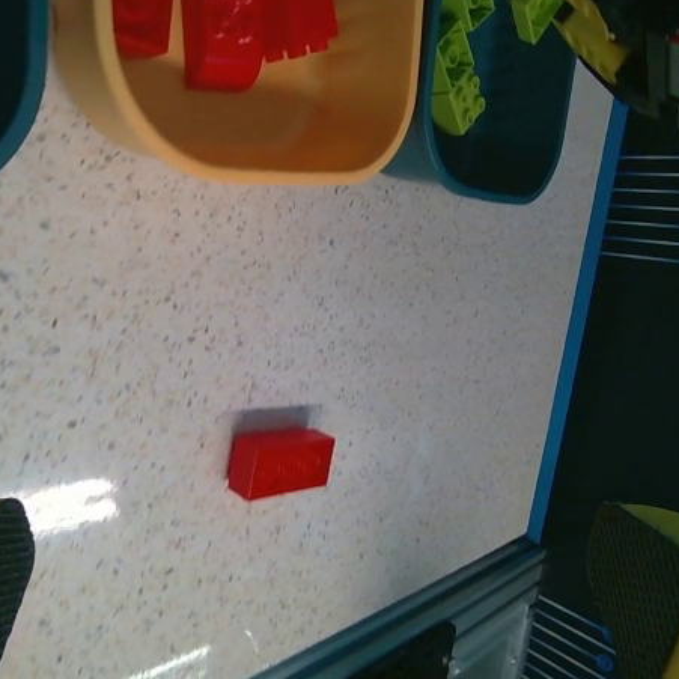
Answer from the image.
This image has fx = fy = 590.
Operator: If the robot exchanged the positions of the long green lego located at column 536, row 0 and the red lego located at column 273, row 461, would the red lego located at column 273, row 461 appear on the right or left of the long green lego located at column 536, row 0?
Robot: Right.
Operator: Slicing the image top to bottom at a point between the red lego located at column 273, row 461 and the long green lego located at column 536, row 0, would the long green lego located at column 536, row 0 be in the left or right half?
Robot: Right.
